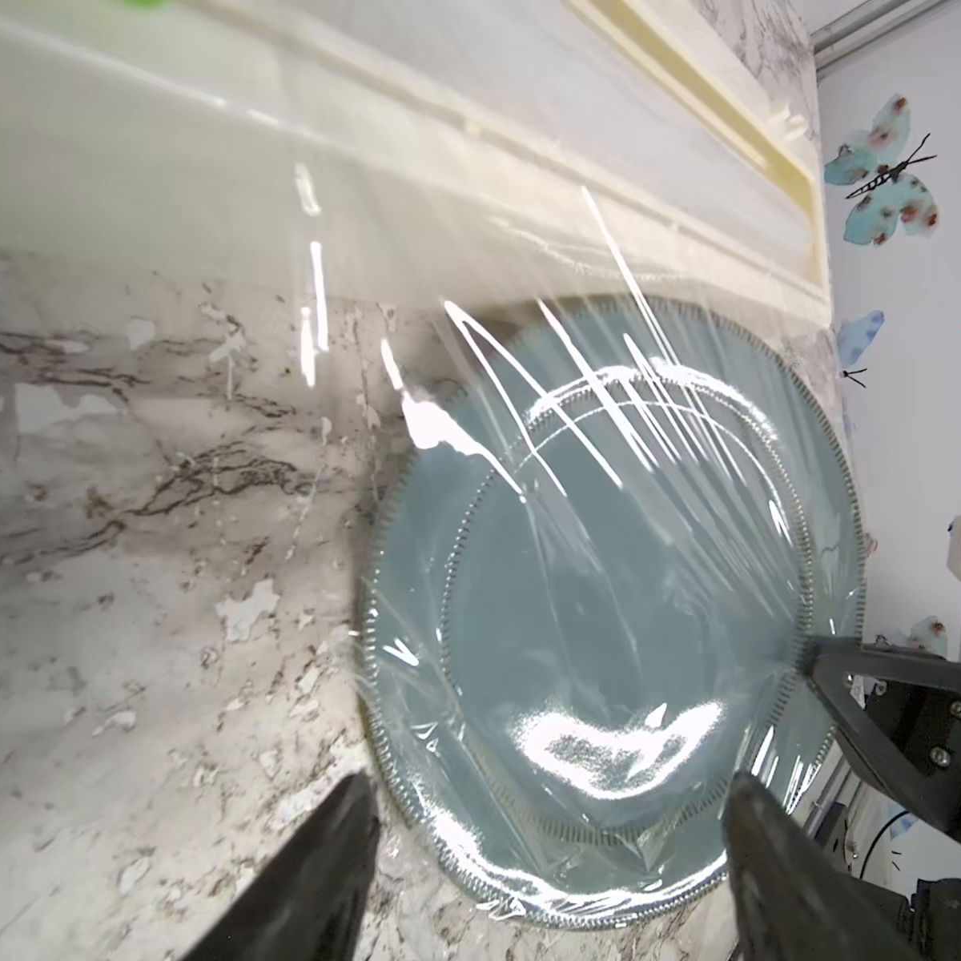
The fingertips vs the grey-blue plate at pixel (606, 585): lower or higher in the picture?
Lower
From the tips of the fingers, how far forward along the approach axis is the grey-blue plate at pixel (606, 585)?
About 9 cm
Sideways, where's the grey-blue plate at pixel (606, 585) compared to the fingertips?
Right 2 cm
